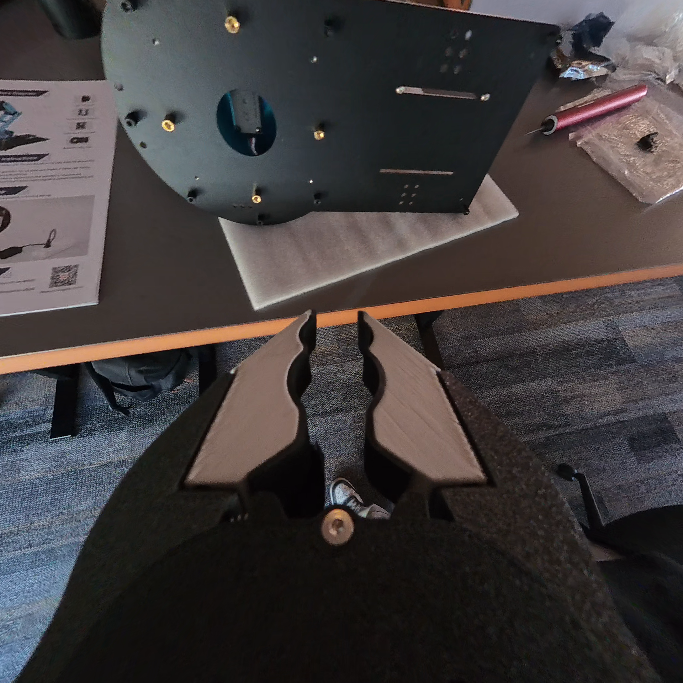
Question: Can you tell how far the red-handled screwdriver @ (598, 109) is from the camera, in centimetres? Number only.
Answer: 34.7

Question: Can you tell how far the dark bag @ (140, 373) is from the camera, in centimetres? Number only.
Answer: 94.5

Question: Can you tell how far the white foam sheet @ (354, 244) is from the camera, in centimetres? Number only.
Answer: 26.7

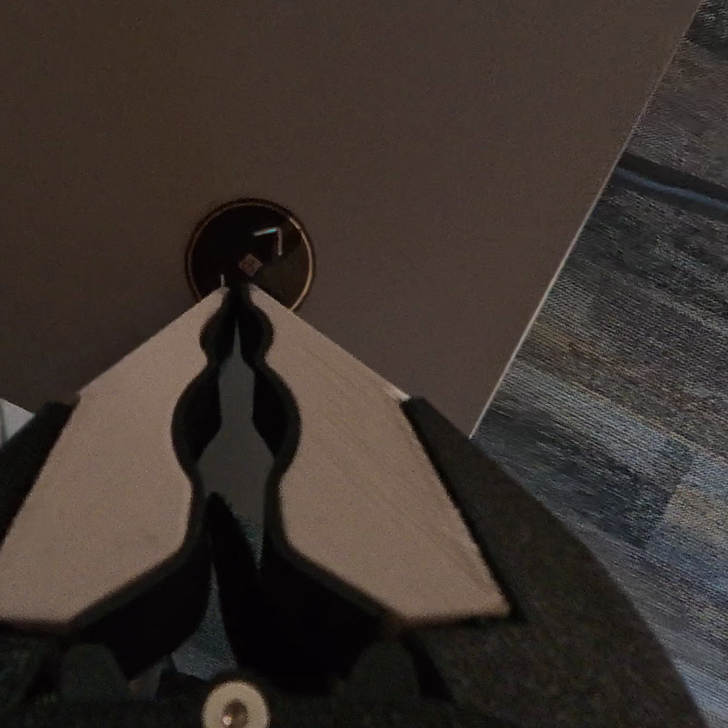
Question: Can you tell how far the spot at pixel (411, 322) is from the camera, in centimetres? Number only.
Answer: 16.3

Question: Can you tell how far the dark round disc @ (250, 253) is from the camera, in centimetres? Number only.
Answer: 15.1

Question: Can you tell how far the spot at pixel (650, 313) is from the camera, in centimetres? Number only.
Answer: 140.2

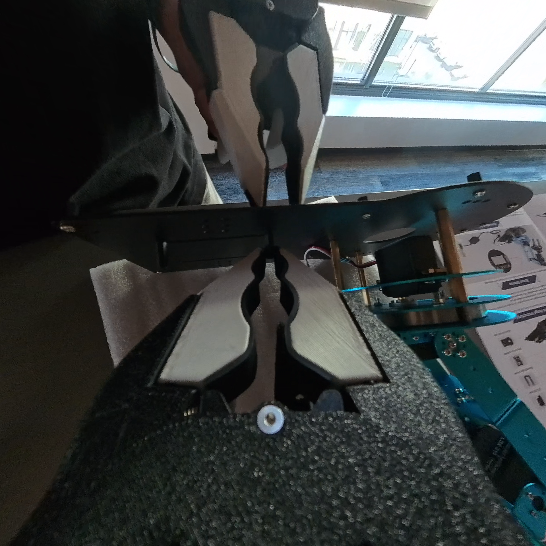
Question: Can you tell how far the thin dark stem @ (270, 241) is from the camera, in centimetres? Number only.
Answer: 15.1

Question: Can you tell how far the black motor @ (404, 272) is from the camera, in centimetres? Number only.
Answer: 16.3

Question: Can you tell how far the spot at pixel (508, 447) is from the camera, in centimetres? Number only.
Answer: 16.6

